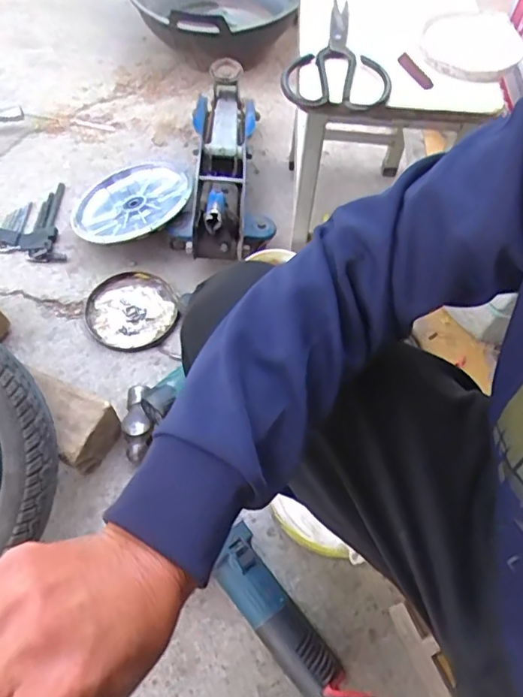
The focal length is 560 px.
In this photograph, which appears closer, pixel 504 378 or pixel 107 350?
pixel 504 378

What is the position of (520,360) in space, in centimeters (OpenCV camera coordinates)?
(14.0, 0.7, 30.2)

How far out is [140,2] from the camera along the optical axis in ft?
4.132

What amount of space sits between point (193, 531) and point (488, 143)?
0.262m

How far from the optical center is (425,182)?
0.328 metres

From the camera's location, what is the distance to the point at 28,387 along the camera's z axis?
65.7 centimetres

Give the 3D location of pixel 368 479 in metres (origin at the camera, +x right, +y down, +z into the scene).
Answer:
(0.085, 0.104, 0.444)

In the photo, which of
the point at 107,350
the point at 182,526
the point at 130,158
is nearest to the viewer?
the point at 182,526

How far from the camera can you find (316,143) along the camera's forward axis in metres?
0.712

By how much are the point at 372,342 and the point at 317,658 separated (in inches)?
17.21

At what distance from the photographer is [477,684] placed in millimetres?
419

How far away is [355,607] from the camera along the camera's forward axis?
69.3cm

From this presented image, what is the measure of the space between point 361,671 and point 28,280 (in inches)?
29.52

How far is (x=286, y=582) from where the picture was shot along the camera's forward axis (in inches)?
28.00

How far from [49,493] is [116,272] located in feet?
1.387

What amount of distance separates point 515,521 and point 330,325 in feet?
0.486

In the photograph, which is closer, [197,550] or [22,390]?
[197,550]

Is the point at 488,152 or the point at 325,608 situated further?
the point at 325,608

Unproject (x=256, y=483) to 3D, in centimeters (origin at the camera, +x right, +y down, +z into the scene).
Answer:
(-0.3, 7.6, 31.7)

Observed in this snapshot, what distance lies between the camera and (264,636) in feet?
2.104

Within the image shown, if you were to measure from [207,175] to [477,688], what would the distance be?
0.800 metres

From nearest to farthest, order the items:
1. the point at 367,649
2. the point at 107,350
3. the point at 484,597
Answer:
the point at 484,597
the point at 367,649
the point at 107,350

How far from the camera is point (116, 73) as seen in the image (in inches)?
48.12
